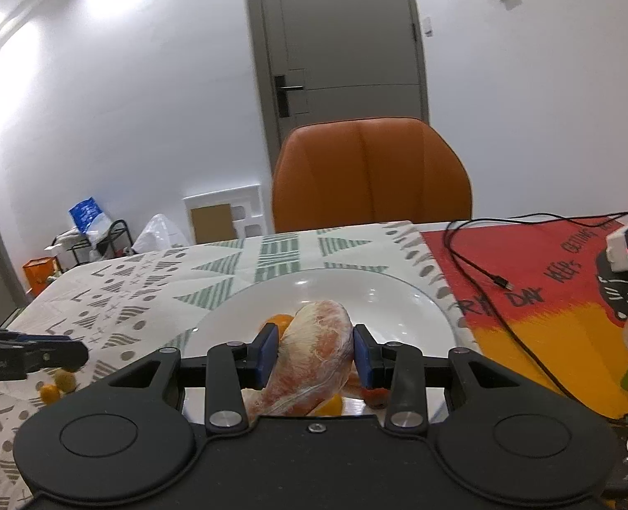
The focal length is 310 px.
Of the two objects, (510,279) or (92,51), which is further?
(92,51)

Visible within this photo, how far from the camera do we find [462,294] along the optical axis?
1.006 ft

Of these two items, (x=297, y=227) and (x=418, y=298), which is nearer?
(x=418, y=298)

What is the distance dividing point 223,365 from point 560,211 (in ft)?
2.994

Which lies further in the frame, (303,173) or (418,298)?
(303,173)

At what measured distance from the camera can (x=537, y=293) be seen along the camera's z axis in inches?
11.01

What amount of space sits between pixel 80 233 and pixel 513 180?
7.523 feet

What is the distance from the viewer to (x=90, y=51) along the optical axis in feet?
3.950

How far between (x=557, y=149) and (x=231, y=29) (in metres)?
1.563

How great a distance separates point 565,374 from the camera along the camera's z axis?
0.181 metres

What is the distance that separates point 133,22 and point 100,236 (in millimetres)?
1318

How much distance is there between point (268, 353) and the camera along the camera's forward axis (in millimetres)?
107

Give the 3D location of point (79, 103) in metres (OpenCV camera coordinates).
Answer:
(-1.487, -0.959, 1.354)

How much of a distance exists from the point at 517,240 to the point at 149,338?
50.7 centimetres

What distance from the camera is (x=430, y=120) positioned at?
1.490 meters

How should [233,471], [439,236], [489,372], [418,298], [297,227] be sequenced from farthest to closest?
[297,227]
[439,236]
[418,298]
[489,372]
[233,471]

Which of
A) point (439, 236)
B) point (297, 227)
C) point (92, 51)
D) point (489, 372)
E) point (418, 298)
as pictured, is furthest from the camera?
point (92, 51)

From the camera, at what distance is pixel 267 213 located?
170.7 cm

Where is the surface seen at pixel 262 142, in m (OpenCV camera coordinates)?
(-0.274, -0.599, 1.557)

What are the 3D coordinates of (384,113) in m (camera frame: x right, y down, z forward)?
(0.370, -0.747, 1.486)

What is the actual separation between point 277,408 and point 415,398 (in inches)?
2.58

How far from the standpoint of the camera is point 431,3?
1.031 metres

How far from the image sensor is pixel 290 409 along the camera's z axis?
0.361ft
